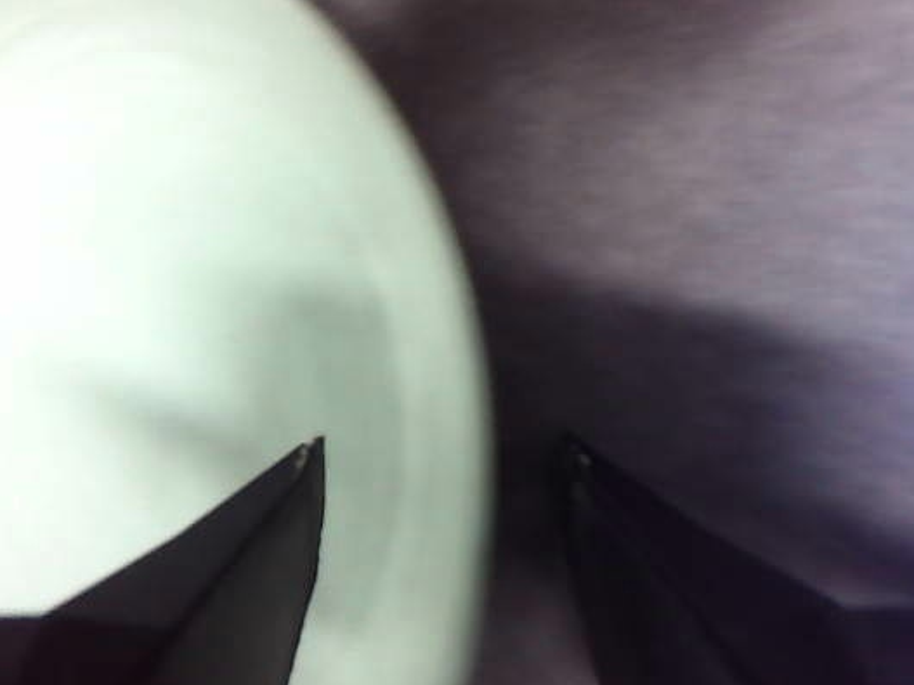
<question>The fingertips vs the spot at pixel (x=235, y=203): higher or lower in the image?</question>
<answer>lower</answer>
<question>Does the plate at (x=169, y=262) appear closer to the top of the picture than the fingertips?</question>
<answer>yes</answer>
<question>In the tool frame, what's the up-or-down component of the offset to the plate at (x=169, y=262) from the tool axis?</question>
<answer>up by 21 millimeters</answer>
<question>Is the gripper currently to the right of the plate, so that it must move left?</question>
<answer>yes</answer>
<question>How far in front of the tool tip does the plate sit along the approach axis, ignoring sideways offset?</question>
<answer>44 millimeters</answer>
